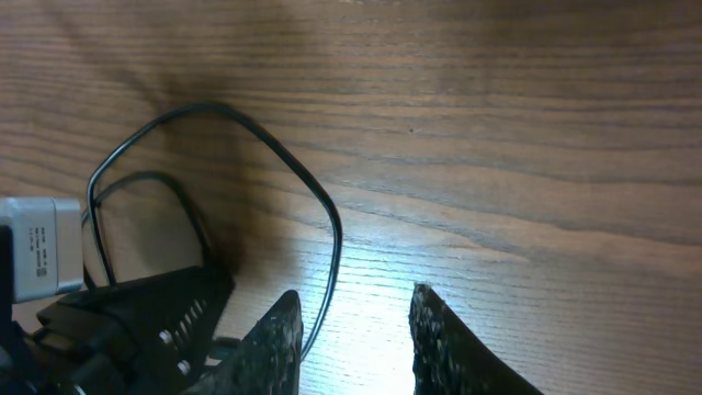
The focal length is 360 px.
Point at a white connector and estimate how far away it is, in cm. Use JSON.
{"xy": [42, 218], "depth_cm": 14.6}
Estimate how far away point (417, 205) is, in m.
0.21
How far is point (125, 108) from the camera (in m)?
0.25
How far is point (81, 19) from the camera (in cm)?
24.6
